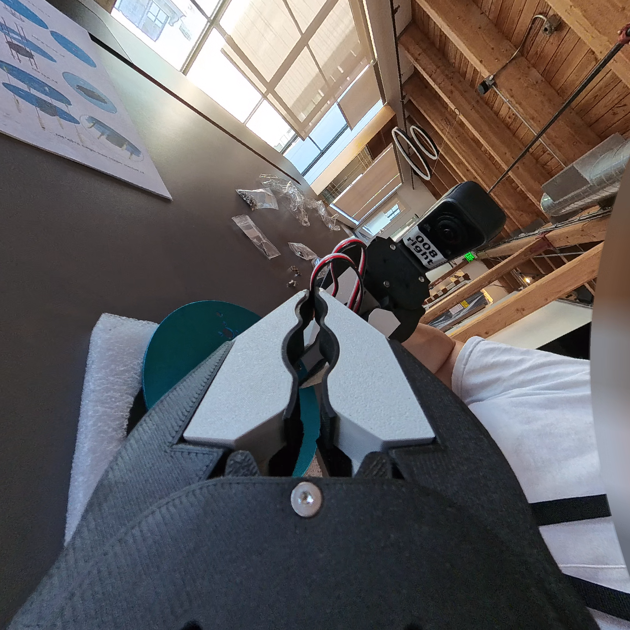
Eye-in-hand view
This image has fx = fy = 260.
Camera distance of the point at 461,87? 4.067 m
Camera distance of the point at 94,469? 0.092 m
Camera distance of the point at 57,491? 0.087 m
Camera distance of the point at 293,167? 0.953 m
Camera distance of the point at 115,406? 0.109 m
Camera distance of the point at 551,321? 4.522 m
